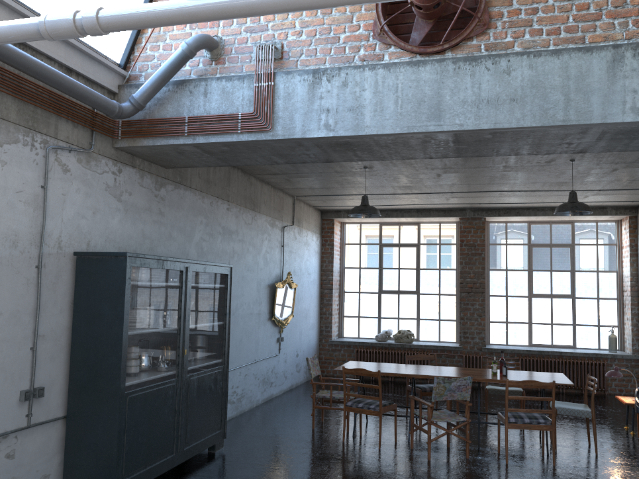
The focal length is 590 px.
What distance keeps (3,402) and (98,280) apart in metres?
1.26

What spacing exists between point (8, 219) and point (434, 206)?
962 cm

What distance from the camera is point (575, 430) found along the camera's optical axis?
8.80 meters

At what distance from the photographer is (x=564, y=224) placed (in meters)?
13.4

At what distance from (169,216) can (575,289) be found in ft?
32.1

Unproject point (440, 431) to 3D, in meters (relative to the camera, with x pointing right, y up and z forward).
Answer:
(1.74, -2.78, 8.50)

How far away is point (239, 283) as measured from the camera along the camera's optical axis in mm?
9302

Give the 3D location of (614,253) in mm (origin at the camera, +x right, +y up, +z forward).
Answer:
(6555, -300, 13079)

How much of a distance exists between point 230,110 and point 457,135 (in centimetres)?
220

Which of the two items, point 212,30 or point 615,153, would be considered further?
point 615,153

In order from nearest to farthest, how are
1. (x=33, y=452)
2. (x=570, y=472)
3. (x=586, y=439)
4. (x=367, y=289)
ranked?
(x=33, y=452), (x=570, y=472), (x=586, y=439), (x=367, y=289)

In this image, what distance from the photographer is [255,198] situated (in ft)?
32.7

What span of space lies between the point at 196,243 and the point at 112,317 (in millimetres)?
2700

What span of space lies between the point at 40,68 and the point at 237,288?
16.7 feet

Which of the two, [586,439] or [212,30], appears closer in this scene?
[212,30]

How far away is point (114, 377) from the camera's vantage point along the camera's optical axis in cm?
525

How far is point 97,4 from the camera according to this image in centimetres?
561

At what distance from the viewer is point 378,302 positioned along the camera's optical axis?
14.3 meters

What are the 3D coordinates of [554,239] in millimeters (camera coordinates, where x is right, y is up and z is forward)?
(5365, -7, 13438)

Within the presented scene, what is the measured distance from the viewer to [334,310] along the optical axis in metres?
14.1

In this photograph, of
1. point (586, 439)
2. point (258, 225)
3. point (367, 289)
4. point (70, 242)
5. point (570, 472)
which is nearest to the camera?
point (70, 242)

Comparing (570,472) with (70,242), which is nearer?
(70,242)

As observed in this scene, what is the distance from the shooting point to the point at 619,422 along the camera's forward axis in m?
9.44
